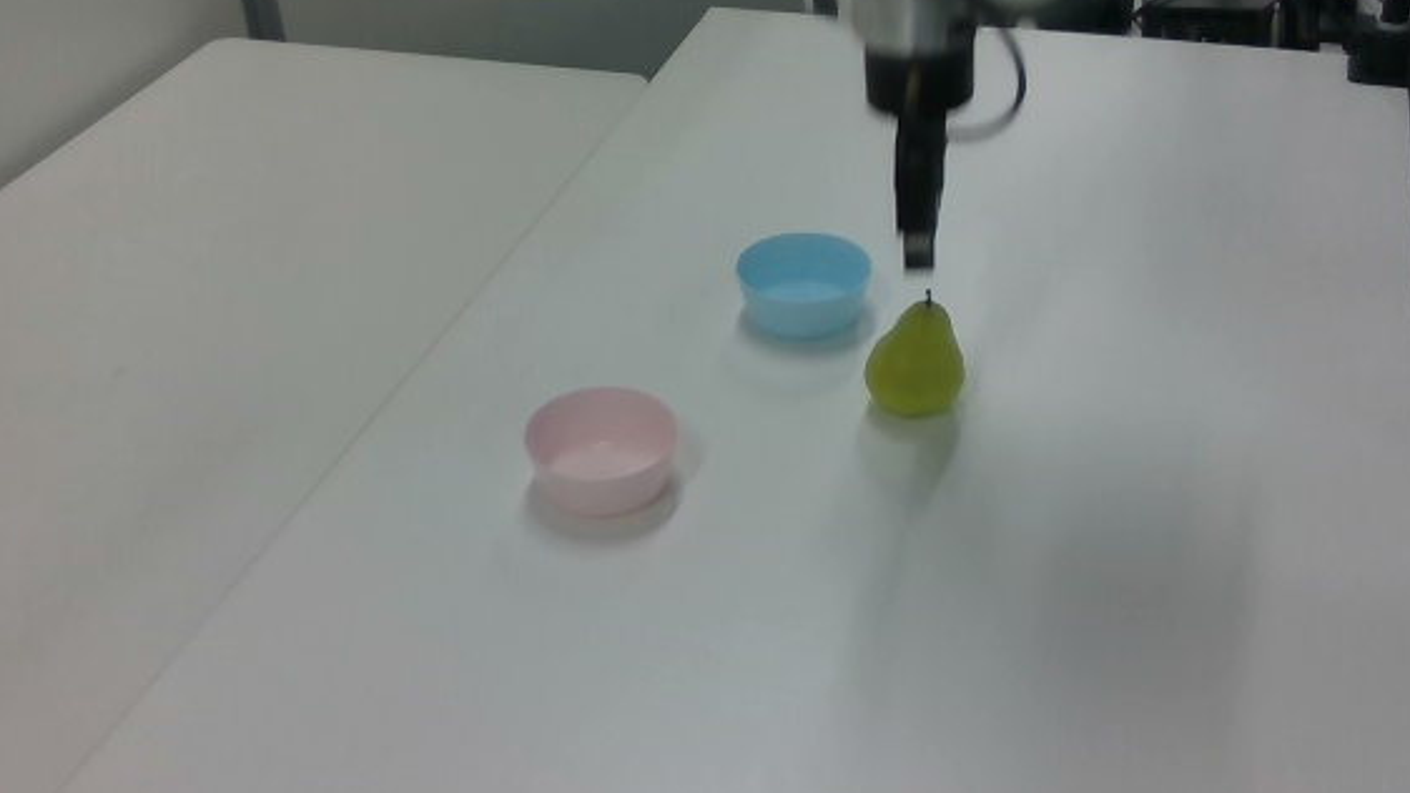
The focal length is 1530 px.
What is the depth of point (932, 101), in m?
1.041
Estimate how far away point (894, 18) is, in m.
1.006
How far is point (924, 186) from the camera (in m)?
1.043
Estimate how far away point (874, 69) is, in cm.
104.9
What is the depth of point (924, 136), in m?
1.057
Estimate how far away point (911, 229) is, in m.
1.061
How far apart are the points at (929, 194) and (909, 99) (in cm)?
6.6
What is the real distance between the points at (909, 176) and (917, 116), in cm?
4.3
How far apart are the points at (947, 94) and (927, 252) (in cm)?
11.3
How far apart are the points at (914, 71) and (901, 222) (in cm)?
10.2
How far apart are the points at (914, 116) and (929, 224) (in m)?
0.074
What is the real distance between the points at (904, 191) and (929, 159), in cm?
2.9
